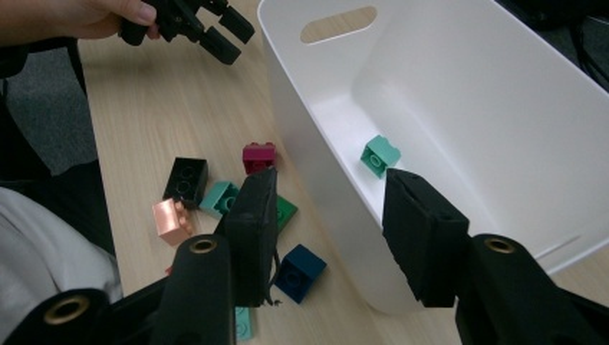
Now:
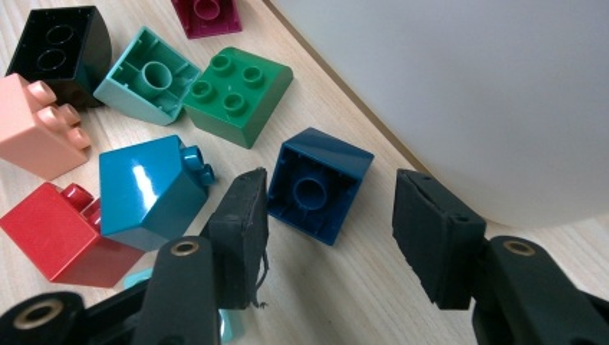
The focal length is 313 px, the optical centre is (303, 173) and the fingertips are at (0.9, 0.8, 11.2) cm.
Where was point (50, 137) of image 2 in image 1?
[182, 230]
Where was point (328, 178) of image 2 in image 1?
[301, 274]
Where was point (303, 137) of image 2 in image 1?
[295, 251]
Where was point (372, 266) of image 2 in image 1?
[317, 316]
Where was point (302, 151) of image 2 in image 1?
[291, 261]
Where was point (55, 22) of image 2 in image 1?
[186, 165]
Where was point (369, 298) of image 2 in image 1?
[312, 332]
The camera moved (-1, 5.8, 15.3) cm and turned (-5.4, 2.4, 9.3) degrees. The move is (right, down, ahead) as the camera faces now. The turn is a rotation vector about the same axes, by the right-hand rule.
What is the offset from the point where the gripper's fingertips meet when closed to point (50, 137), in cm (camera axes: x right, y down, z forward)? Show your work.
Match in image 1: (182, 230)
Lens distortion: small
Without the rotation = (182, 230) rotated by (5.4, -2.4, -9.3) degrees = (177, 221)
Shift in x = 177 - 50 = 127 px
Pixels from centre = 177 - 303 = -126 px
Depth = (focal length * move right - pixels from centre * move ahead) / shift = (313 * (-1) - (-126) * 15.3) / 127 = (-313 - (-1927.8)) / 127 = 1614.8 / 127 = 12.7 cm
Right of the camera = (x - centre x) * depth / focal length = (50 - 303) * 12.7 / 313 = -10.3 cm
Down from the camera = (y - centre y) * depth / focal length = (137 - 173) * 12.7 / 313 = -1.5 cm
From the fingertips = (right, down, depth) - fingertips = (-10.3, -1.5, 12.7) - (0.9, 0.8, 11.2) = (-11.2, -2.3, 1.5) cm
Would closing now pinch that exact spot? no
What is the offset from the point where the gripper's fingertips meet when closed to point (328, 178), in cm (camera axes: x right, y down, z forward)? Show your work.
Match in image 1: (301, 274)
Lens distortion: small
Without the rotation = (301, 274) rotated by (5.4, -2.4, -9.3) degrees = (302, 243)
Shift in y = 243 - 178 = 65 px
Pixels from centre = 243 - 173 = 70 px
Depth = (focal length * move down - pixels from centre * move ahead) / shift = (313 * 5.8 - 70 * 15.3) / 65 = (1815.4 - 1071) / 65 = 744.4 / 65 = 11.5 cm
Right of the camera = (x - centre x) * depth / focal length = (328 - 303) * 11.5 / 313 = 0.9 cm
Down from the camera = (y - centre y) * depth / focal length = (178 - 173) * 11.5 / 313 = 0.2 cm
From the fingertips = (right, down, depth) - fingertips = (0.9, 0.2, 11.5) - (0.9, 0.8, 11.2) = (0.0, -0.6, 0.3) cm
Would closing now pinch that exact spot? yes
